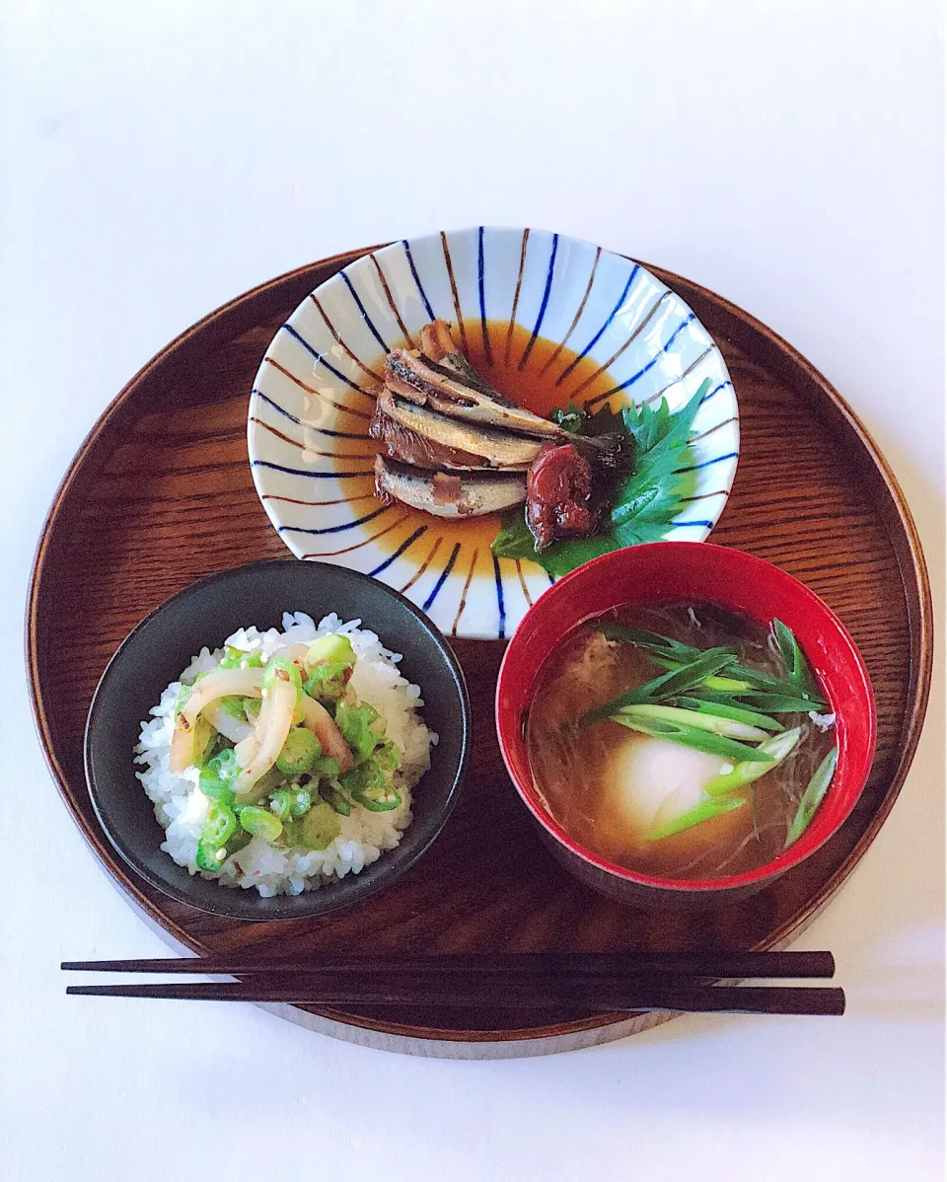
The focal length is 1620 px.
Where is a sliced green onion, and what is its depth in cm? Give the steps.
Location: (687, 736)
Endpoints: (613, 715), (757, 750)
Size in the image = √((757 − 613)² + (750 − 715)²) = 148 px
Actual size ≈ 4.4 cm
Distance from the camera = focal length × actual size / size in the image = 1620 × 4.4 / 148 = 48.2 cm
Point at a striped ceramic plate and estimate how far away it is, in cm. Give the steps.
Location: (522, 350)
Endpoints: (255, 478), (698, 322)
Size in the image = √((698 − 255)² + (478 − 322)²) = 470 px
Actual size ≈ 16.8 cm
Distance from the camera = focal length × actual size / size in the image = 1620 × 16.8 / 470 = 57.9 cm
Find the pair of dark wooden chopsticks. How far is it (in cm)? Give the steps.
Location: (493, 981)
Endpoints: (67, 969), (841, 993)
Size in the image = √((841 − 67)² + (993 − 969)²) = 774 px
Actual size ≈ 22.4 cm
Distance from the camera = focal length × actual size / size in the image = 1620 × 22.4 / 774 = 46.9 cm
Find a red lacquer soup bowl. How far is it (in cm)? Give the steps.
Location: (692, 588)
Endpoints: (511, 640), (873, 747)
Size in the image = √((873 − 511)² + (747 − 640)²) = 377 px
Actual size ≈ 11.0 cm
Distance from the camera = focal length × actual size / size in the image = 1620 × 11.0 / 377 = 47.3 cm
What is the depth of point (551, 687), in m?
0.492
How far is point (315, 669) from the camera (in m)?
0.475
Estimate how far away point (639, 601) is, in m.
0.496
